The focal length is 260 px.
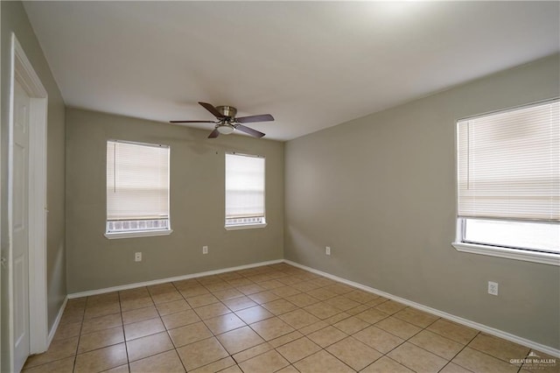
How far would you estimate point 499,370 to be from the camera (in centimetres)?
198

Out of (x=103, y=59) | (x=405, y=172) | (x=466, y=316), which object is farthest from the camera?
(x=405, y=172)

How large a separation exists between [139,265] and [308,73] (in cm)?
348

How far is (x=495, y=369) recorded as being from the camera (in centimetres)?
199

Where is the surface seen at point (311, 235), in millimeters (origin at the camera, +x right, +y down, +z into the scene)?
(566, 876, 4621)

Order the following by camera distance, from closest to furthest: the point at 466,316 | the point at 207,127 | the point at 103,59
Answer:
the point at 103,59
the point at 466,316
the point at 207,127

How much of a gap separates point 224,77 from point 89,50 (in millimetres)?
1067

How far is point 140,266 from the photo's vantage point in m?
3.81

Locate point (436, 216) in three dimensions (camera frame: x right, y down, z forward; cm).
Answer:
(174, 34, 290)

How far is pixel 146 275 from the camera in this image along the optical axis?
12.7 ft

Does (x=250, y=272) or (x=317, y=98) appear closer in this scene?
(x=317, y=98)

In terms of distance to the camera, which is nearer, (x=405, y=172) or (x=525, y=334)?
(x=525, y=334)

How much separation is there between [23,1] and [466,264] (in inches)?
159

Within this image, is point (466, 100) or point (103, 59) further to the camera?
point (466, 100)

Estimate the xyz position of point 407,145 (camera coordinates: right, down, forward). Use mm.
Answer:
(1560, -499, 3195)

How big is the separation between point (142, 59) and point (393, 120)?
9.40ft

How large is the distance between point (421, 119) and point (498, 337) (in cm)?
230

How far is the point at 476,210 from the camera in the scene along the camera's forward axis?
2611mm

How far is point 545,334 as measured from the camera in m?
2.19

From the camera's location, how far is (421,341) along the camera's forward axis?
7.78 ft

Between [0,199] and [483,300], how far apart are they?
3.73 meters

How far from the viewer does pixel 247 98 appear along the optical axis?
3025mm

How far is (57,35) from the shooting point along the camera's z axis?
73.5 inches
